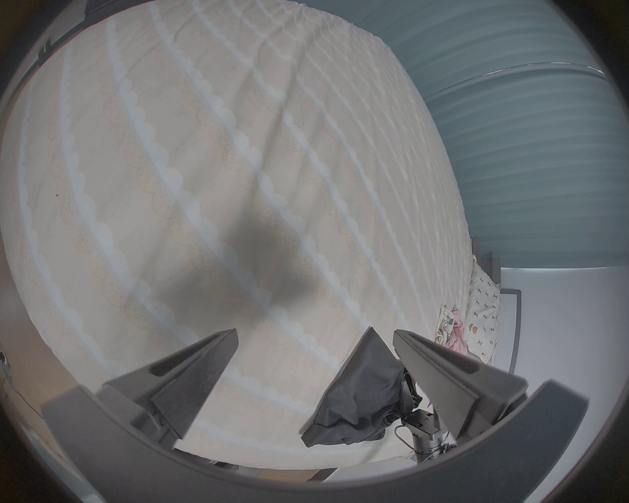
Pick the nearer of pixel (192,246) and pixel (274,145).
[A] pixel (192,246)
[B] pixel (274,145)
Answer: A
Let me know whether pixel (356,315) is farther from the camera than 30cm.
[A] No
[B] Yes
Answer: A
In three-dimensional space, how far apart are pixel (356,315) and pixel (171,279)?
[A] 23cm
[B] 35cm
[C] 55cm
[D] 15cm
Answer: A
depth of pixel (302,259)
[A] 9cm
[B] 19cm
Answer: B
